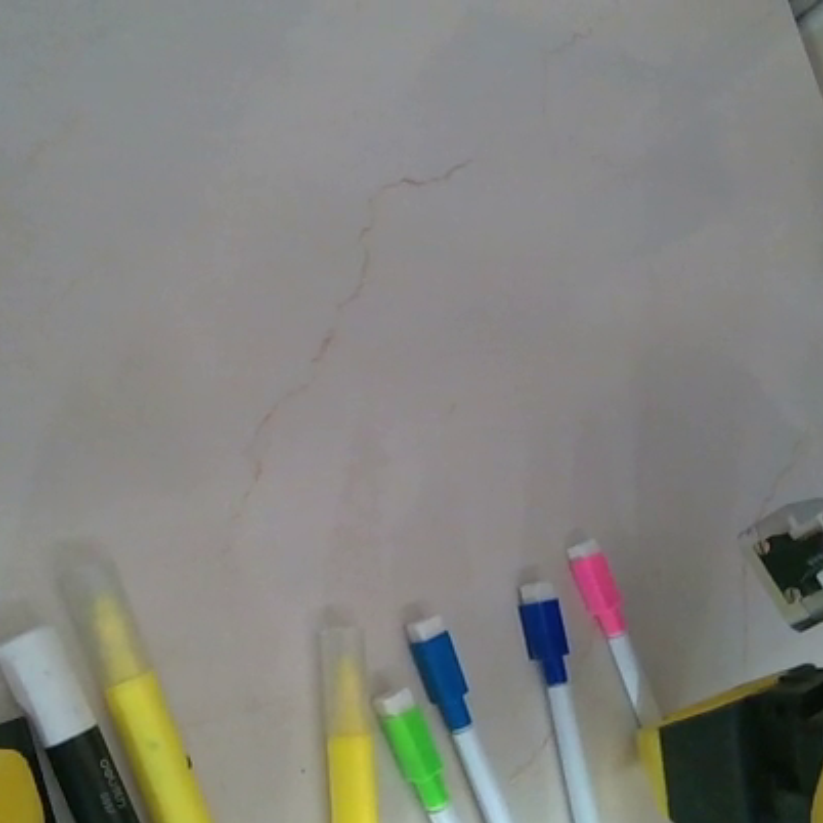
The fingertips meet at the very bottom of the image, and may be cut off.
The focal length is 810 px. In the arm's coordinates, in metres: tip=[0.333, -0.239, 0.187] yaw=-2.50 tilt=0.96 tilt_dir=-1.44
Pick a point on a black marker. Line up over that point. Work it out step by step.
Black marker: pixel (95, 819)
Spot straight below the gripper: (98, 790)
Gap right in the image ≈ 0.000 m
Gap up in the image ≈ -0.008 m
Image right, in the arm's axes = (cos(yaw), sin(yaw)) = (cos(-2.50), sin(-2.50)) = (-0.801, -0.598)
Image up, in the arm's axes = (-sin(yaw), cos(yaw)) = (0.598, -0.801)
Move = gap right × image right + gap up × image up = 0.000 × (-0.801, -0.598) + (-0.008) × (0.598, -0.801) = (-0.005, 0.006) m
Target = tip + move = (0.333, -0.239) + (-0.005, 0.006) = (0.328, -0.233) m
Length of the move = √((-0.005)² + 0.006²) = 0.008 m
Lined up before the move (within 0.02 m)? 0.008 < 0.02, so yes
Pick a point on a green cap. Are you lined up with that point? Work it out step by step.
Green cap: pixel (414, 748)
Spot straight below the gripper: (98, 790)
Gap right in the image ≈ 0.103 m
Gap up in the image ≈ 0.013 m
Image right, in the arm's axes = (cos(yaw), sin(yaw)) = (cos(-2.50), sin(-2.50)) = (-0.801, -0.598)
Image up, in the arm's axes = (-sin(yaw), cos(yaw)) = (0.598, -0.801)
Move = gap right × image right + gap up × image up = 0.103 × (-0.801, -0.598) + 0.013 × (0.598, -0.801) = (-0.075, -0.072) m
Target = tip + move = (0.333, -0.239) + (-0.075, -0.072) = (0.258, -0.311) m
Length of the move = √((-0.075)² + (-0.072)²) = 0.104 m
Lined up (within 0.02 m)? 0.104 ≥ 0.02, so no
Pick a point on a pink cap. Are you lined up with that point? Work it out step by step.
Pink cap: pixel (594, 588)
Spot straight below the gripper: (98, 790)
Gap right in the image ≈ 0.198 m
Gap up in the image ≈ 0.079 m
Image right, in the arm's axes = (cos(yaw), sin(yaw)) = (cos(-2.50), sin(-2.50)) = (-0.801, -0.598)
Image up, in the arm's axes = (-sin(yaw), cos(yaw)) = (0.598, -0.801)
Move = gap right × image right + gap up × image up = 0.198 × (-0.801, -0.598) + 0.079 × (0.598, -0.801) = (-0.111, -0.182) m
Target = tip + move = (0.333, -0.239) + (-0.111, -0.182) = (0.222, -0.421) m
Length of the move = √((-0.111)² + (-0.182)²) = 0.213 m
Lined up (within 0.02 m)? 0.213 ≥ 0.02, so no
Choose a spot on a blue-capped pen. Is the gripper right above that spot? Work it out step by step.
Blue-capped pen: pixel (547, 629)
Spot straight below the gripper: (98, 790)
Gap right in the image ≈ 0.166 m
Gap up in the image ≈ 0.058 m
Image right, in the arm's axes = (cos(yaw), sin(yaw)) = (cos(-2.50), sin(-2.50)) = (-0.801, -0.598)
Image up, in the arm's axes = (-sin(yaw), cos(yaw)) = (0.598, -0.801)
Move = gap right × image right + gap up × image up = 0.166 × (-0.801, -0.598) + 0.058 × (0.598, -0.801) = (-0.098, -0.146) m
Target = tip + move = (0.333, -0.239) + (-0.098, -0.146) = (0.235, -0.385) m
Length of the move = √((-0.098)² + (-0.146)²) = 0.176 m
Lined up (within 0.02 m)? 0.176 ≥ 0.02, so no
